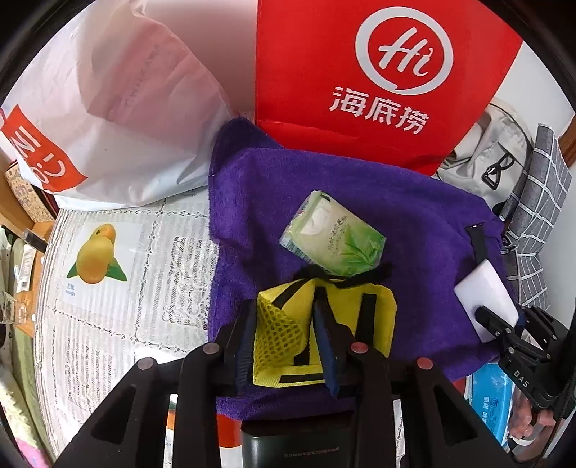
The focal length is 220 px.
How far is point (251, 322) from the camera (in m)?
0.097
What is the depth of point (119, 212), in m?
0.183
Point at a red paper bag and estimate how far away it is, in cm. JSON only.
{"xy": [360, 72], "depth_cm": 12.4}
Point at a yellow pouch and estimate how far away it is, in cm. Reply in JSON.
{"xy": [374, 309], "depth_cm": 13.8}
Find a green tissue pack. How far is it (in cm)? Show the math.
Location: (333, 237)
Endpoints: (295, 213), (376, 267)
Span in the image = √((376 - 295)² + (267 - 213)²) = 97 px
Physical span ≈ 8.0 cm
Distance from the camera = focal length × physical span / span in the image = 220 × 8.0 / 97 = 18.1 cm
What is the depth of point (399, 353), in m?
0.165
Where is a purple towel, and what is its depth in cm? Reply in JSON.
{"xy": [414, 223], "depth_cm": 21.7}
